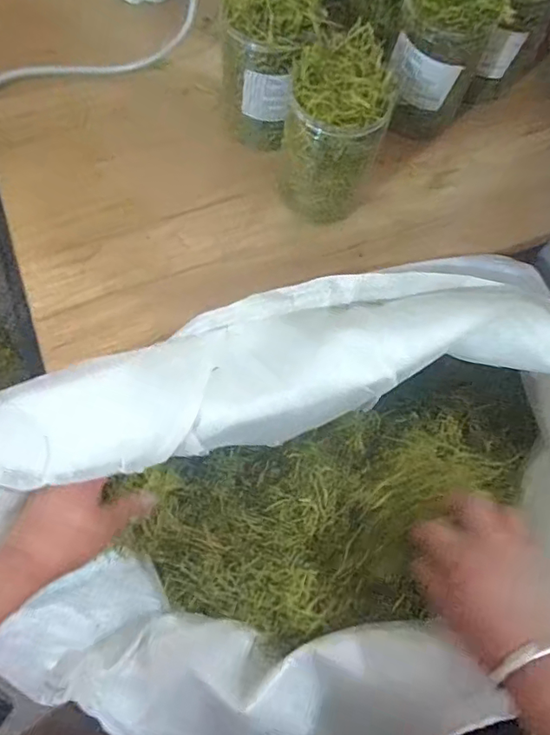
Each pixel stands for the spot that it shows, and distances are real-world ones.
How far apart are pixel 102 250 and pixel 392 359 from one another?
28.1cm

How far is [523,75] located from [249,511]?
0.547 meters

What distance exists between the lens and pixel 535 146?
0.532m

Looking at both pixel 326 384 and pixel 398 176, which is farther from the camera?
pixel 398 176

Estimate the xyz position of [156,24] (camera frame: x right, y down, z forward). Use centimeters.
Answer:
(-14.2, -41.0, 61.9)

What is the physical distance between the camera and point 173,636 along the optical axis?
15.52 inches

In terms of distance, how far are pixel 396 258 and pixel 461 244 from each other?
0.228 feet

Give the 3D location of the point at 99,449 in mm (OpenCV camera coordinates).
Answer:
(-127, 59, 375)

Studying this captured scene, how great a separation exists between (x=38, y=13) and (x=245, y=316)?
457 mm

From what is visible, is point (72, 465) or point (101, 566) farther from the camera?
point (101, 566)

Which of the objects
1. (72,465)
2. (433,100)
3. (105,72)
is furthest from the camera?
(105,72)

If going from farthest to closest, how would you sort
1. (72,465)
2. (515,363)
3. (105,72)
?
(105,72)
(515,363)
(72,465)

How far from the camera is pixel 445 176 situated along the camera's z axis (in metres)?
0.521

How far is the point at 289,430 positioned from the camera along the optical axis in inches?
15.50

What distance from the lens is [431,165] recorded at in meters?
0.523

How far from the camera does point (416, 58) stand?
0.455 metres

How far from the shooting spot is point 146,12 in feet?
2.006

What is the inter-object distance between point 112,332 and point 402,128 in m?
0.356

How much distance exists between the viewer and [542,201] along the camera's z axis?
0.513m

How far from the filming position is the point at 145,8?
60.8 centimetres

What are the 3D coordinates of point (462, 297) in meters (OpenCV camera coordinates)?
(0.152, -0.056, 0.418)

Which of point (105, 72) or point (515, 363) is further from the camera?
point (105, 72)

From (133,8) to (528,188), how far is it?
493 millimetres
